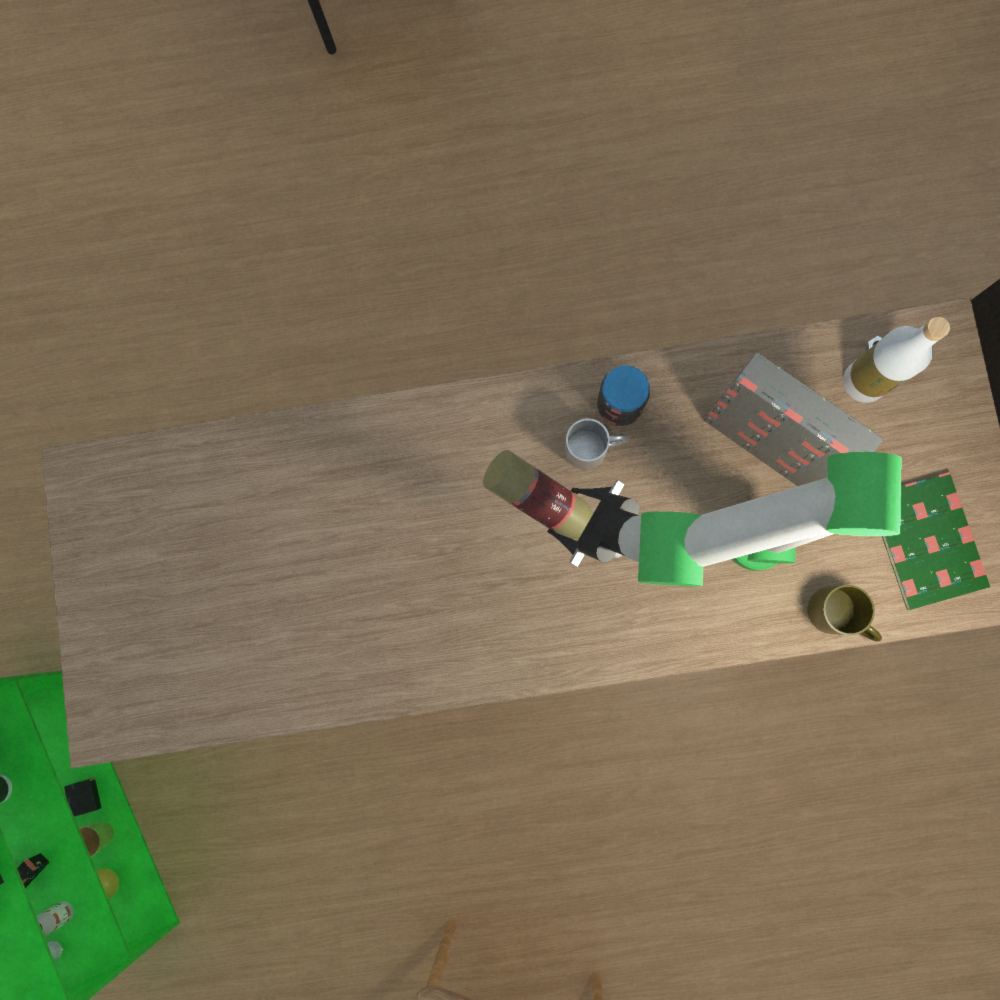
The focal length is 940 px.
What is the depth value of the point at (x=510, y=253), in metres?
2.58
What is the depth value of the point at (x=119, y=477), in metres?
1.65
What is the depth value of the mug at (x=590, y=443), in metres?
1.61
